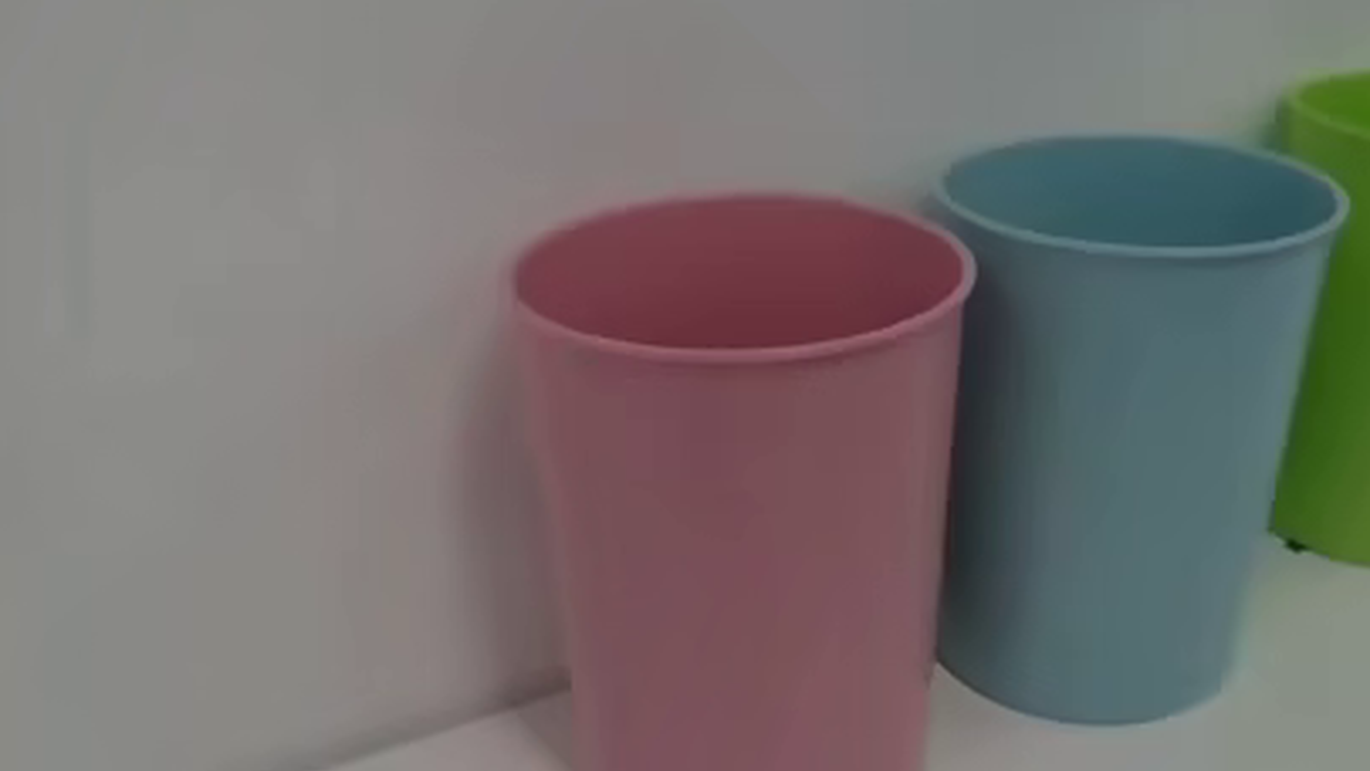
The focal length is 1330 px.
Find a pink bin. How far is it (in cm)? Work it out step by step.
Location: (745, 542)
Endpoints: (546, 530), (942, 530)
Span in the image = 942 - 546 = 396 px
True span ≈ 14.5 cm
Distance from the camera = focal length * true span / span in the image = 1330 * 14.5 / 396 = 48.7 cm
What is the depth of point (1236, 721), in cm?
60.0
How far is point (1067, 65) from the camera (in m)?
0.613
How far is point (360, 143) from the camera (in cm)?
47.8
